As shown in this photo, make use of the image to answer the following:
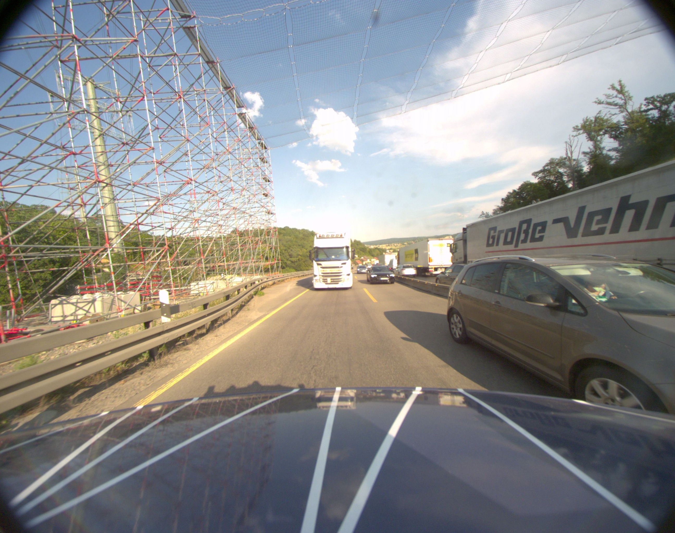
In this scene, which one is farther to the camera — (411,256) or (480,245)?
(411,256)

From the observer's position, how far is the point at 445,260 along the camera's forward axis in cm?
2380

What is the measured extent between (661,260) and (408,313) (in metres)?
6.73

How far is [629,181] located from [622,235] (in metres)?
1.60

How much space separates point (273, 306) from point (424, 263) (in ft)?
63.9

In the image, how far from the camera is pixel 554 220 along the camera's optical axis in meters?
9.55

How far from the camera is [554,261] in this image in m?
9.57

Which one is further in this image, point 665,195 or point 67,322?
point 67,322

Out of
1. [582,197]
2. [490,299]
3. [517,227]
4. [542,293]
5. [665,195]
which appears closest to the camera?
[490,299]

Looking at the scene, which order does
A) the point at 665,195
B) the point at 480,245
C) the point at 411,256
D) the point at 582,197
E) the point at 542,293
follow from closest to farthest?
1. the point at 542,293
2. the point at 665,195
3. the point at 582,197
4. the point at 480,245
5. the point at 411,256

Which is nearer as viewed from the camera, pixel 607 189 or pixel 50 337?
pixel 50 337

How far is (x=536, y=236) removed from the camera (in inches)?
412

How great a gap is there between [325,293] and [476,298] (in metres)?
11.0

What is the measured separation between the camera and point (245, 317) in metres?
8.19

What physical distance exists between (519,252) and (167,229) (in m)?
19.4

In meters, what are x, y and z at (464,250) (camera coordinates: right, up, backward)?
(8.96, 1.33, -16.86)

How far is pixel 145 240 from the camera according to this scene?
48.2ft

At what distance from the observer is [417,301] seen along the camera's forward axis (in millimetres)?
10227

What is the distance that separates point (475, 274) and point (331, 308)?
19.9ft

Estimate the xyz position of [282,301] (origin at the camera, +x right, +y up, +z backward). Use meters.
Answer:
(-2.72, -1.56, -11.54)

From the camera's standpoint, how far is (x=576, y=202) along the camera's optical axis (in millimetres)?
8658

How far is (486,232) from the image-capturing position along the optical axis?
14.2 meters

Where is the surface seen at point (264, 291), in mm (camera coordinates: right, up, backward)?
(-5093, -1552, -16203)
